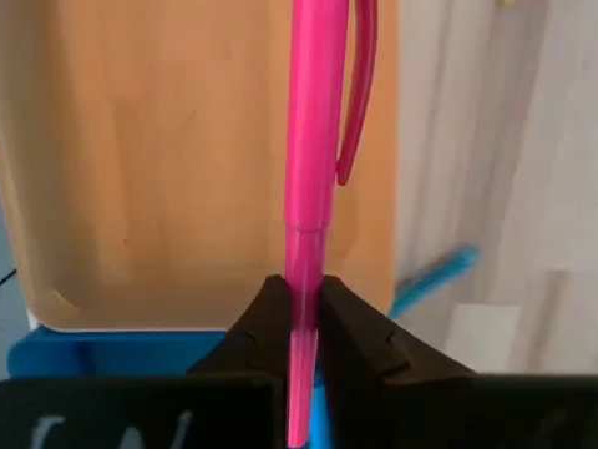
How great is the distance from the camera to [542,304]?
0.854 feet

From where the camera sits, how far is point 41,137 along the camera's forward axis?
7.66 inches

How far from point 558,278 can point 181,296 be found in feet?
0.766

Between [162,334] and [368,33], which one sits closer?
[368,33]

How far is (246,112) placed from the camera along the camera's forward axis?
0.757ft

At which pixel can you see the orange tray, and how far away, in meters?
(153, 162), 0.238 meters

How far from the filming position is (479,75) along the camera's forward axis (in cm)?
22.4

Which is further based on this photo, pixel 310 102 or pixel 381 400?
pixel 310 102

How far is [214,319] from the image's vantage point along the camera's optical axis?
20.3 cm

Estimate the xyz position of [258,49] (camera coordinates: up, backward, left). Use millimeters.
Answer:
(97, -222, 23)

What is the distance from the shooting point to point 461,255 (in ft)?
0.822

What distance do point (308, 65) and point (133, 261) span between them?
8.37 inches

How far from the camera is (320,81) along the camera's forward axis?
81 millimetres

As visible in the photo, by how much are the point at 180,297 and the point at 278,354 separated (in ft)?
0.668

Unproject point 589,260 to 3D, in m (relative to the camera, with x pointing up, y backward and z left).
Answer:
(-0.021, -0.252, -0.172)

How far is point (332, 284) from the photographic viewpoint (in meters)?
0.098

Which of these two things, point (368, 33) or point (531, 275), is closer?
point (368, 33)
